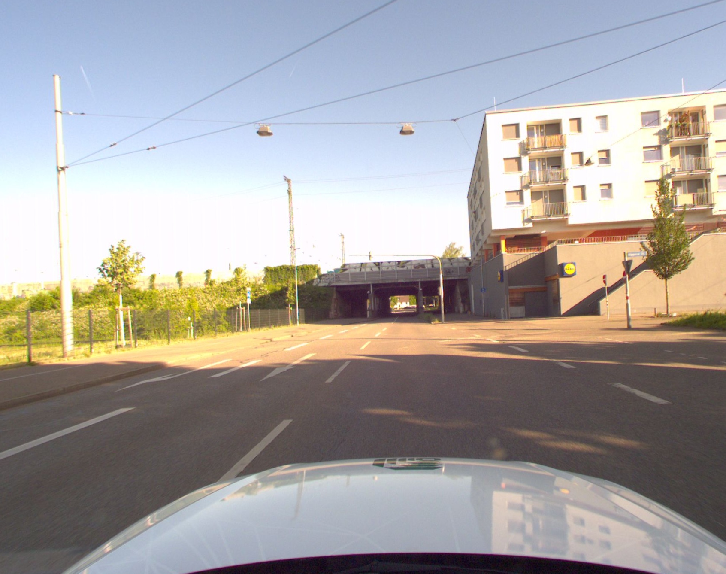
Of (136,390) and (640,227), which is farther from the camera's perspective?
(640,227)

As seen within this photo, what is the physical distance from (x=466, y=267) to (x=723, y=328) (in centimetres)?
5107

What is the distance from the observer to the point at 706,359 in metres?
8.98

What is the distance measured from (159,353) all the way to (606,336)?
18318mm

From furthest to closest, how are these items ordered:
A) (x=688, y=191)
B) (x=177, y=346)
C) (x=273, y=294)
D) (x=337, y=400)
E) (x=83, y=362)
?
1. (x=273, y=294)
2. (x=688, y=191)
3. (x=177, y=346)
4. (x=83, y=362)
5. (x=337, y=400)

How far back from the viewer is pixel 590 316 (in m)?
28.7

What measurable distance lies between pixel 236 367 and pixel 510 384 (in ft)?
26.9

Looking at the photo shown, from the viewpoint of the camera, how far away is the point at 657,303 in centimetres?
2817

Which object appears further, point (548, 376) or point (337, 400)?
point (548, 376)

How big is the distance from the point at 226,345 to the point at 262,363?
10389 mm

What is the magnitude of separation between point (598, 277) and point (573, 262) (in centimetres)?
230

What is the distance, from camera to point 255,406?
696 centimetres

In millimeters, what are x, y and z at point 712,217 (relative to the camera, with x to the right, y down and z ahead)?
(28714, -5597, 31607)

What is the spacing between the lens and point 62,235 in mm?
16129

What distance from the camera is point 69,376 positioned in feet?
39.3

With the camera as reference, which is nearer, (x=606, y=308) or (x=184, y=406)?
(x=184, y=406)

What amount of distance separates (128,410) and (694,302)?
113 ft

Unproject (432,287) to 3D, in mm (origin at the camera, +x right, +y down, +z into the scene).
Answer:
(12311, 24, 71146)

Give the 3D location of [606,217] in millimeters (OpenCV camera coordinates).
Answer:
(19995, -5621, 32469)

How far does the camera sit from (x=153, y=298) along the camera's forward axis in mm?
67653

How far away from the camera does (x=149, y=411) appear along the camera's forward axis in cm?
734

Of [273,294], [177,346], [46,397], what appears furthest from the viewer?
[273,294]

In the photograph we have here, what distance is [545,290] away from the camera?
3463 centimetres
